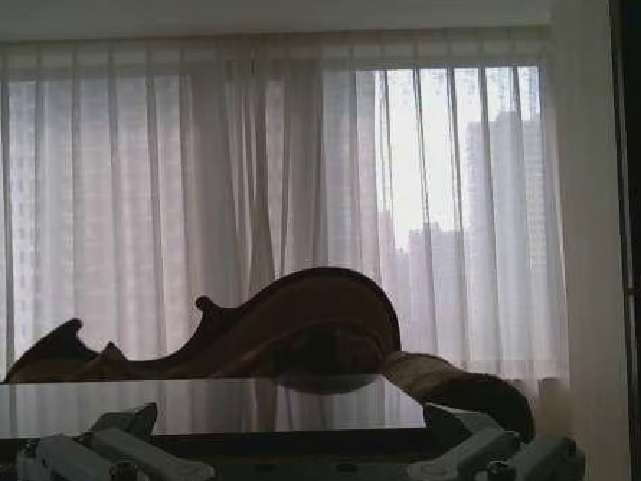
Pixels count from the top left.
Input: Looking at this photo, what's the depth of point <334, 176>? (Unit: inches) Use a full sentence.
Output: In camera coordinates, point <334, 176> has a depth of 119.4 inches.
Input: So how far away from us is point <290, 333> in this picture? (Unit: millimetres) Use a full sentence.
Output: From where the picture was taken, point <290, 333> is about 2088 millimetres away.
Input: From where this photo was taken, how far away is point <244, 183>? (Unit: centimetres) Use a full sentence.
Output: The depth of point <244, 183> is 296.7 centimetres.
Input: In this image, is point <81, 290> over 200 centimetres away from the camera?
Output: yes
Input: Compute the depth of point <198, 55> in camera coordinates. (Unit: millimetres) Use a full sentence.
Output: Looking through the camera, point <198, 55> is about 3002 millimetres away.
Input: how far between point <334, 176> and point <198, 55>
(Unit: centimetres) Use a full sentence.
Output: The distance separating point <334, 176> and point <198, 55> is roughly 96.6 centimetres.
